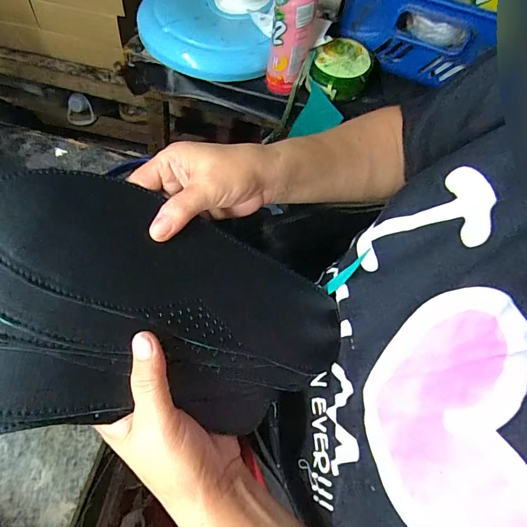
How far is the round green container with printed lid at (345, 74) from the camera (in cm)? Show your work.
Opposite edges: (341, 37), (341, 102)
Real size ≈ 10.8 cm
Apparent size = 102 - 37 = 65 px
Focal length ≈ 380 px
Depth = focal length * real size / apparent size = 380 * 10.8 / 65 = 63.1 cm
